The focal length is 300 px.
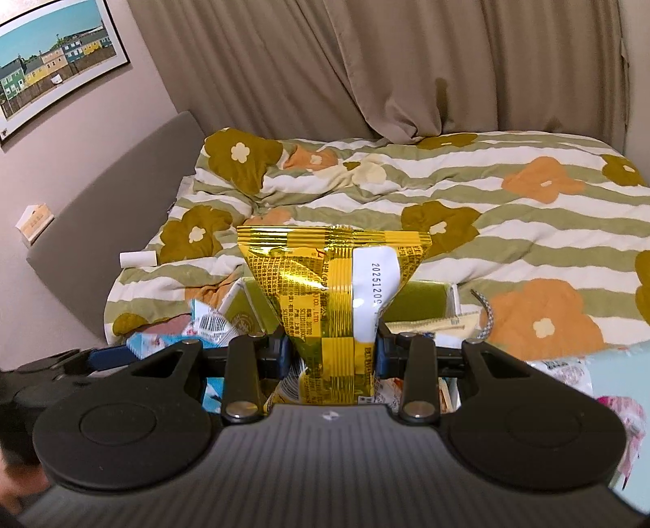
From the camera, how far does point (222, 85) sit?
1.254m

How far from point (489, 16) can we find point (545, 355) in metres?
1.194

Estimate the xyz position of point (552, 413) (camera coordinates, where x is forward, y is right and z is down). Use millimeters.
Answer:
(45, 49, 35)

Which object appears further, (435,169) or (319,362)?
(435,169)

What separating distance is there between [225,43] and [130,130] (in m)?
0.604

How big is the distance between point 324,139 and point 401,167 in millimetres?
559

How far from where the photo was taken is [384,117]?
1136 millimetres

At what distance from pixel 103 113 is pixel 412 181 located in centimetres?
133.7

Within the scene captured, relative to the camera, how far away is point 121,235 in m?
0.995

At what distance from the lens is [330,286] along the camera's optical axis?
107mm

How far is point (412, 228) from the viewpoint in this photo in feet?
2.645

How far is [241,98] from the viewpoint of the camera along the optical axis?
4.315ft

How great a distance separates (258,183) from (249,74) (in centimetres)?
59.4

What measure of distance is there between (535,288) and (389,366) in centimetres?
62.4

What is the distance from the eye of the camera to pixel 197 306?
279 mm

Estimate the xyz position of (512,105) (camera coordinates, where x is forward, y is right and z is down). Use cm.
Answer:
(102.2, 79.8, -63.1)

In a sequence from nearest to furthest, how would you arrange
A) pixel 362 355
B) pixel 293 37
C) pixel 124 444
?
pixel 124 444, pixel 362 355, pixel 293 37

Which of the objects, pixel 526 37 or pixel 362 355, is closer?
pixel 362 355

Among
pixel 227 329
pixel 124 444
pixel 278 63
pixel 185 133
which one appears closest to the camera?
pixel 124 444

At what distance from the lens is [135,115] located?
44.78 inches

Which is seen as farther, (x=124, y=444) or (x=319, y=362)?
(x=319, y=362)

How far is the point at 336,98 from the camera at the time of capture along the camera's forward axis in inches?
47.95

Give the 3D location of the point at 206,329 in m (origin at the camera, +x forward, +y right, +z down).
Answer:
(0.253, -0.110, 0.071)
